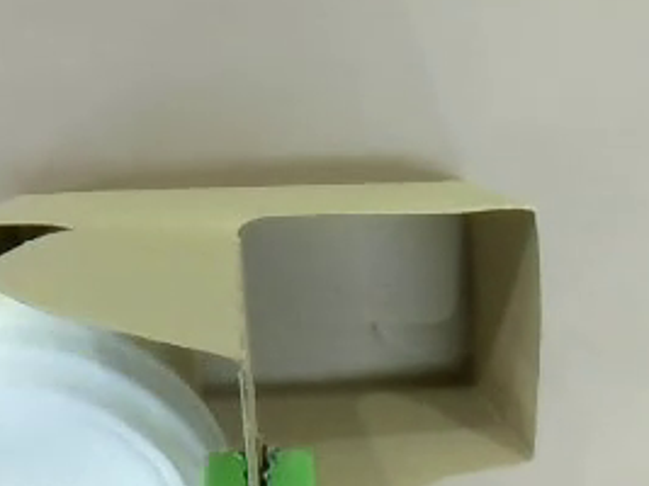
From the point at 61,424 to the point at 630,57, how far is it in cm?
27.3

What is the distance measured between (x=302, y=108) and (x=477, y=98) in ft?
0.227

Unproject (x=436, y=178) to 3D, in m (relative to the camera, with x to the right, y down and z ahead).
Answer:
(0.044, -0.025, 0.345)

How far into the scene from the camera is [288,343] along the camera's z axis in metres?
0.347

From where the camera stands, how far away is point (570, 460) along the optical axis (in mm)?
368

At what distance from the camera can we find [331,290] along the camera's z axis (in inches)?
13.65

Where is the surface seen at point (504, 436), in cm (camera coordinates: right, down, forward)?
(6.6, 7.0, 31.3)

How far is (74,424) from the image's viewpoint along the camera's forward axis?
0.178m

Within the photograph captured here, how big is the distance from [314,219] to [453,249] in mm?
57

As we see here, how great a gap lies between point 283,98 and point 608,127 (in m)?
0.134

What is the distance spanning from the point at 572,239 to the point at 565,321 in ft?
0.113

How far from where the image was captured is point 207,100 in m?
0.332

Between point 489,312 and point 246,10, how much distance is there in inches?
5.83

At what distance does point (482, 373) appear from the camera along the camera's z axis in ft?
1.128

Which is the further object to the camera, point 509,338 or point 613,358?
point 613,358

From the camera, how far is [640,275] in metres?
0.359

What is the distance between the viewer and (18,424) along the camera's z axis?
17.7 cm

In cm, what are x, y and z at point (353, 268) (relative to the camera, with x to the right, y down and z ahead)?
(1.2, 1.0, 34.6)

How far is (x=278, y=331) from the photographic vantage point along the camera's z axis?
0.346 metres
